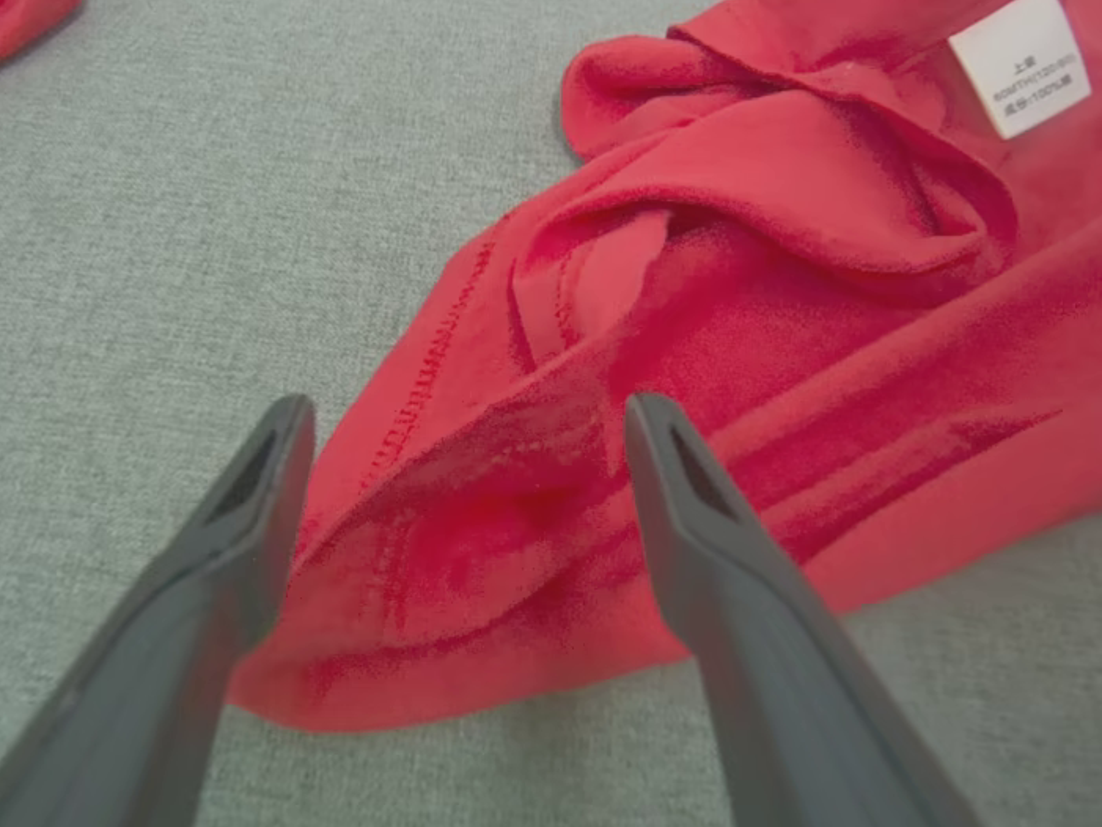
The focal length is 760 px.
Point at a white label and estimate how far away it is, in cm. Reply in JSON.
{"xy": [1021, 55], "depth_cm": 19.3}
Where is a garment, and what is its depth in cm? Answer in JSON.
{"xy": [986, 335], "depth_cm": 17.3}
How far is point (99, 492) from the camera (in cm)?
14.4
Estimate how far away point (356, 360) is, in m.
0.165
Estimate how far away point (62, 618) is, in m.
0.131
